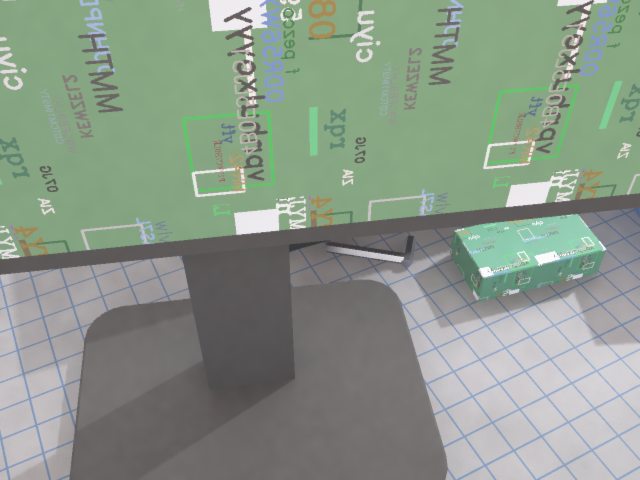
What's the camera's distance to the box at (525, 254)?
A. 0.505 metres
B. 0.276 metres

A.

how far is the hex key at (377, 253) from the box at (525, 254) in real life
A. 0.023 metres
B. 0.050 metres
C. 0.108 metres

C.

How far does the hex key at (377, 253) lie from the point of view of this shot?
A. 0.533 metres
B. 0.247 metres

A.

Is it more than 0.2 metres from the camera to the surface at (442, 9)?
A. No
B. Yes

B.

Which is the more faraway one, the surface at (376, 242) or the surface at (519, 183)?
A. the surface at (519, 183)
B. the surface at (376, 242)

B.

